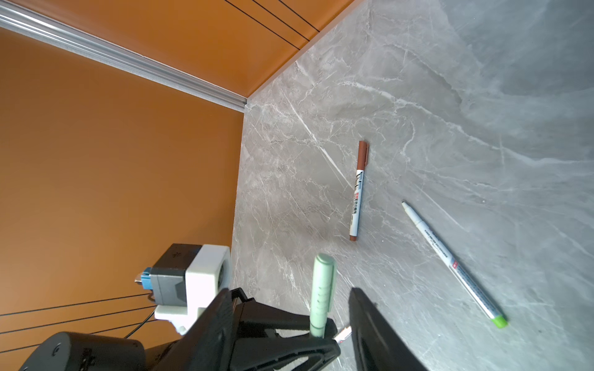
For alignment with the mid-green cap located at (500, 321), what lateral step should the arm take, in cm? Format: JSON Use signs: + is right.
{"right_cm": 18.1}
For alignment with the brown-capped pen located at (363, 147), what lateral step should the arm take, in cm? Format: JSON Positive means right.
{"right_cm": 10.8}
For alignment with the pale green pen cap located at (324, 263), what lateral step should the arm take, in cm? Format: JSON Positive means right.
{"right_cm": 2.2}
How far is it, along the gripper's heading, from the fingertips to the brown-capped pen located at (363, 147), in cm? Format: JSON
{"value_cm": 23.7}
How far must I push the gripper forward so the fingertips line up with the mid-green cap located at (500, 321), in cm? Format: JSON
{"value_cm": 4.9}
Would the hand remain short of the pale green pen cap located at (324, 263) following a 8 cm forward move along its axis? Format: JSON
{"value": false}
